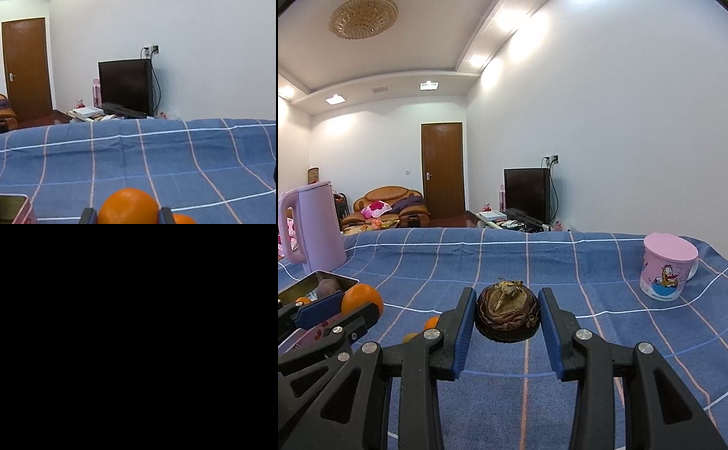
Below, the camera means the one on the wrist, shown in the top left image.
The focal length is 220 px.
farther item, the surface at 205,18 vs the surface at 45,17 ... surface at 45,17
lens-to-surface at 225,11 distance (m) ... 1.18
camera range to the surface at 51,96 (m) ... 4.28
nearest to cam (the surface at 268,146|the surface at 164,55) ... surface at 268,146
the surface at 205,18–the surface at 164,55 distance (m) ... 0.47
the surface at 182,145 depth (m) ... 0.39
